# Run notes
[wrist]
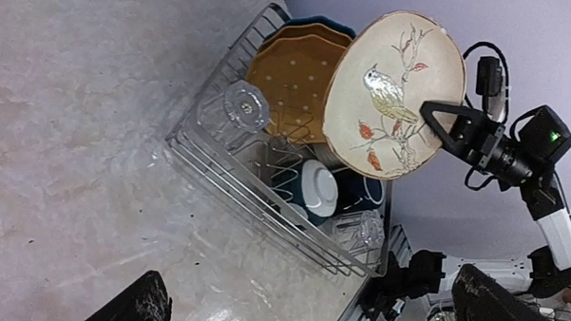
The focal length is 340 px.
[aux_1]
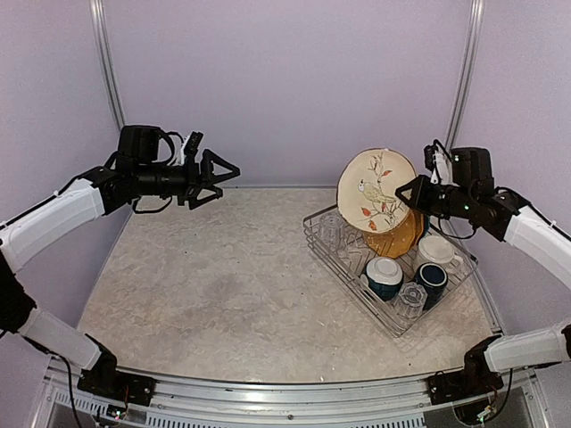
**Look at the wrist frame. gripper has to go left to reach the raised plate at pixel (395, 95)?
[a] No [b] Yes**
[a]

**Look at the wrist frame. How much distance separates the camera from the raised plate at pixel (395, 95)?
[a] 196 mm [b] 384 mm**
[b]

